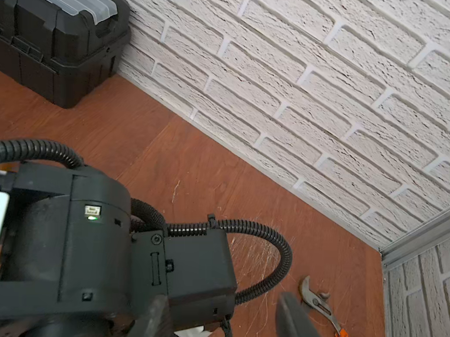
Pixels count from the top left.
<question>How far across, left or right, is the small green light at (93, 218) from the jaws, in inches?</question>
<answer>2.8 in left</answer>
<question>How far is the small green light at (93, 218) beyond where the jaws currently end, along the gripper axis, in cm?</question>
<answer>approximately 6.0 cm</answer>
